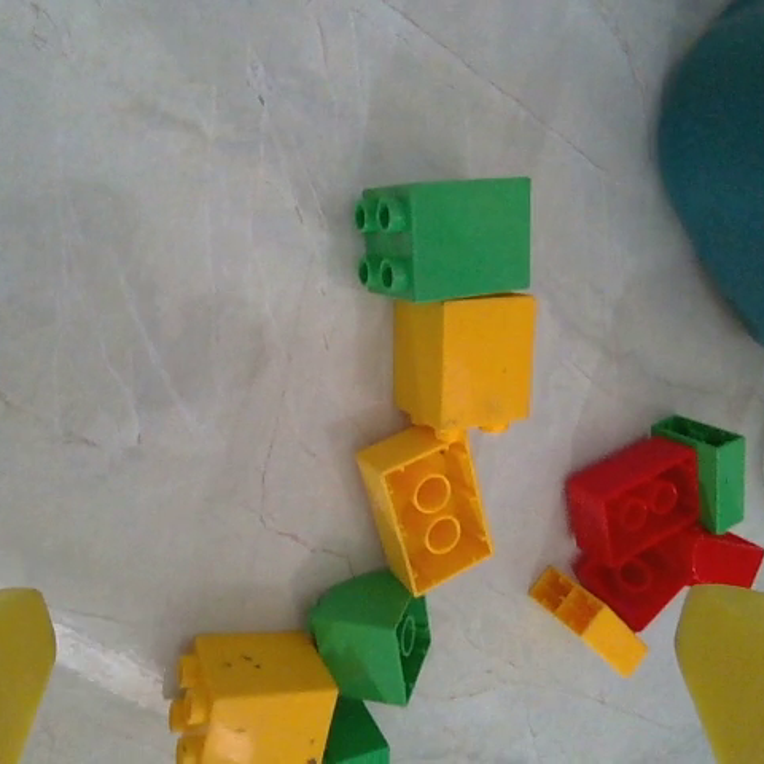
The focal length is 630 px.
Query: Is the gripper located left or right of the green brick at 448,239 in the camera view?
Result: Left.
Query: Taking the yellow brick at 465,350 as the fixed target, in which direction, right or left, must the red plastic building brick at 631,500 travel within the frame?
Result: Left.
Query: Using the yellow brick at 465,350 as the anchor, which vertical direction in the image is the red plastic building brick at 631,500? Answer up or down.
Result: Down.
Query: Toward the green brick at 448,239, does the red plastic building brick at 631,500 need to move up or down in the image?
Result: Up.
